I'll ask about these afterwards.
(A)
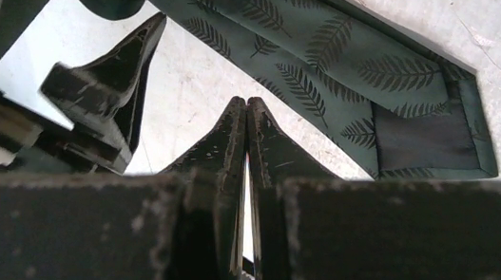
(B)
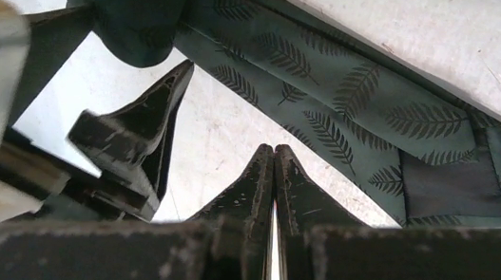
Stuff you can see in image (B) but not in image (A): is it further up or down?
Up
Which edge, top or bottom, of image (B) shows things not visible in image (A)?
Top
